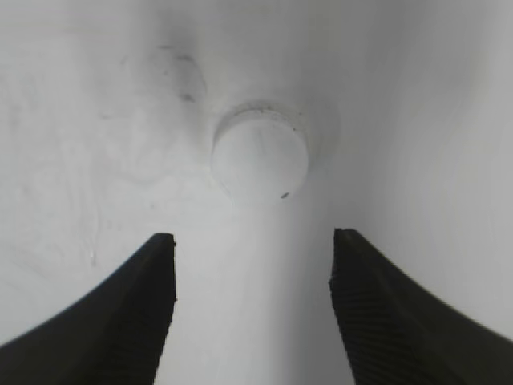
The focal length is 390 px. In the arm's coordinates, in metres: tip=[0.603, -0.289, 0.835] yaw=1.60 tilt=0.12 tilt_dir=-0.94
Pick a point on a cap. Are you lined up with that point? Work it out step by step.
Cap: pixel (259, 156)
Spot straight below the gripper: (263, 182)
Error right in the image: about -0.002 m
Error up in the image: about 0.011 m
Image right, in the arm's axes = (cos(yaw), sin(yaw)) = (cos(1.60), sin(1.60)) = (-0.029, 1.000)
Image up, in the arm's axes = (-sin(yaw), cos(yaw)) = (-1.000, -0.029)
Move = error right * image right + error up * image up = -0.002 * (-0.029, 1.000) + 0.011 * (-1.000, -0.029) = (-0.011, -0.002) m
New position = tip + move = (0.603, -0.289) + (-0.011, -0.002) = (0.592, -0.291) m
Distance to move = sqrt((-0.011)^2 + (-0.002)^2) = 0.011 m
Lined up (within 0.02 m)? 0.011 < 0.02, so yes
